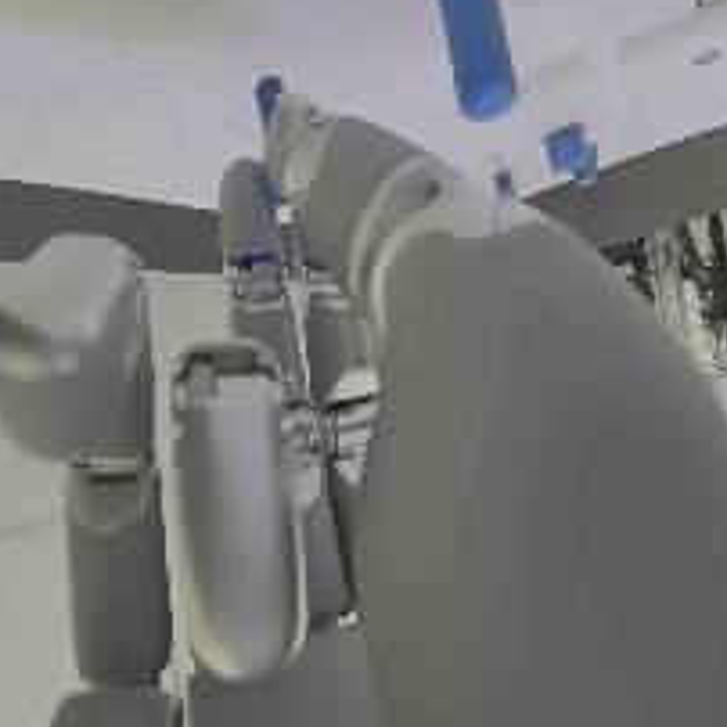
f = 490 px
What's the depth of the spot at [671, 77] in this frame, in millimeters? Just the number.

191

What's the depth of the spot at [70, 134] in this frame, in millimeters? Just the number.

177

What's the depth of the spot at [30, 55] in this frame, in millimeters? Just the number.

125

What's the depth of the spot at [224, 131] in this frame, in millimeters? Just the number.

204

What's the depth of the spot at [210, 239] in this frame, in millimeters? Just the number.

338

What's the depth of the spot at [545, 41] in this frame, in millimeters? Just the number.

168

